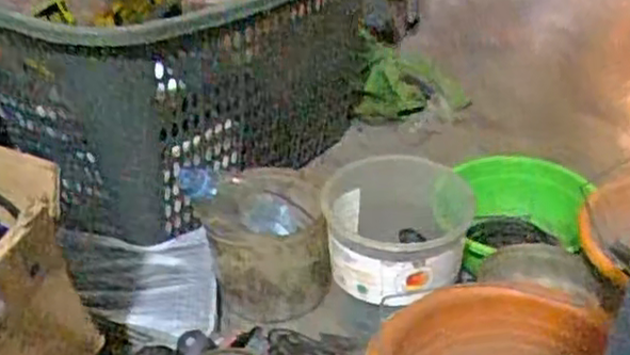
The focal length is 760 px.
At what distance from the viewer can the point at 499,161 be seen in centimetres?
104.4

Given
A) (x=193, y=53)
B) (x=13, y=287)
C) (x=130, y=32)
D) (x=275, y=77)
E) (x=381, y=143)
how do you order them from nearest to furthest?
(x=13, y=287) → (x=130, y=32) → (x=193, y=53) → (x=275, y=77) → (x=381, y=143)

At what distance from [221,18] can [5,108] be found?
251 mm

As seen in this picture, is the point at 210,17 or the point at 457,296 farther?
the point at 210,17

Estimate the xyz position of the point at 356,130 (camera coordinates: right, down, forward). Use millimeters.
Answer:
(68, -75, 1220)

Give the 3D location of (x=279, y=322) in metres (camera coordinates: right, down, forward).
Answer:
(-0.041, 0.172, 0.895)

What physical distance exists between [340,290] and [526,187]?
35.7cm

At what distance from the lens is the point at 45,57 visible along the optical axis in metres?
0.81

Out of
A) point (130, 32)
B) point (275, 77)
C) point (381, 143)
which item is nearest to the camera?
point (130, 32)

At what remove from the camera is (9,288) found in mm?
649

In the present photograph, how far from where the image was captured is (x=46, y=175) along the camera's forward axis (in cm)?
65.0

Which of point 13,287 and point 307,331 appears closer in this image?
point 13,287

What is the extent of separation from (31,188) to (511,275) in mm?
495

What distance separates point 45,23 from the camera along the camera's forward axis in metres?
0.76

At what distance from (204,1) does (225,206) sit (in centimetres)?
26.5

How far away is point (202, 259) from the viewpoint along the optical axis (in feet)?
3.08

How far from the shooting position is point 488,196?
1065 mm

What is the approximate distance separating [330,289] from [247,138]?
9.84 inches

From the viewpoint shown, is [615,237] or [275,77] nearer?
[615,237]

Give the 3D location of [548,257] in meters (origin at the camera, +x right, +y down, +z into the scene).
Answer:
(0.267, 0.091, 0.838)

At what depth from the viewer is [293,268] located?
856 mm

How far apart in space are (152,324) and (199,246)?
11.8 cm

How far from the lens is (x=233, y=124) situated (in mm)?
972
